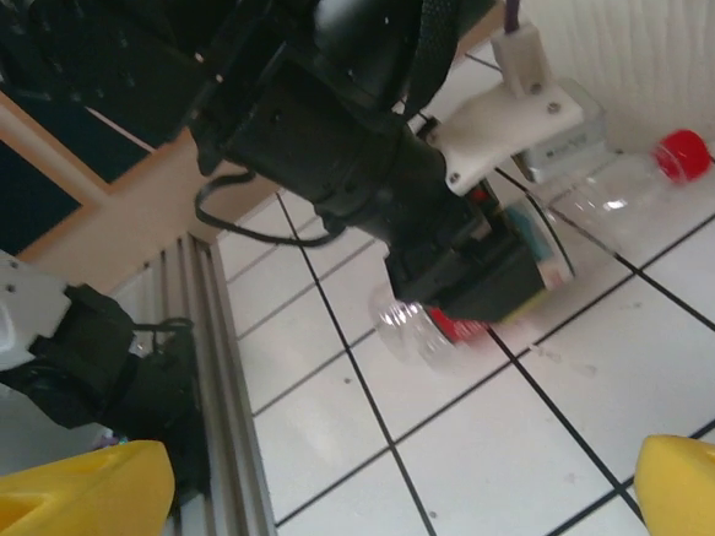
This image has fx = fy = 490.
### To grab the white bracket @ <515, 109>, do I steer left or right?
Right

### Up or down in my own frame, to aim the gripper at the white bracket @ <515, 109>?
Up

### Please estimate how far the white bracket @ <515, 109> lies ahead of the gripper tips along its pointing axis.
6.6 inches

